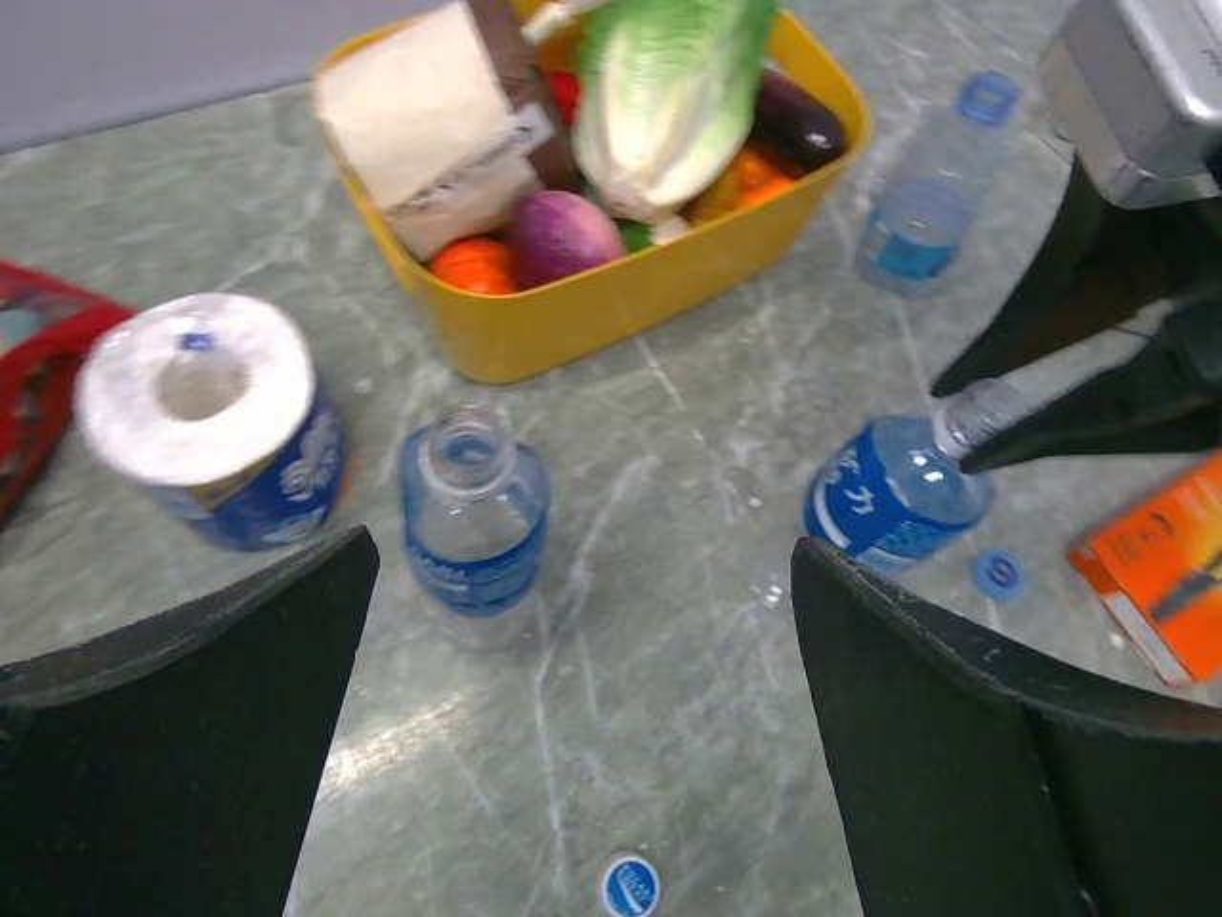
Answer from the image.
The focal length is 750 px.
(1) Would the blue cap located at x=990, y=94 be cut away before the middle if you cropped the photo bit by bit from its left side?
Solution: no
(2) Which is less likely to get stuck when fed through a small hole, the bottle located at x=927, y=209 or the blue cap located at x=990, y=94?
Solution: the blue cap
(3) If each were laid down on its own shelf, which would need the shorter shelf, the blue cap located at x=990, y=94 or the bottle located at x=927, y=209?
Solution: the blue cap
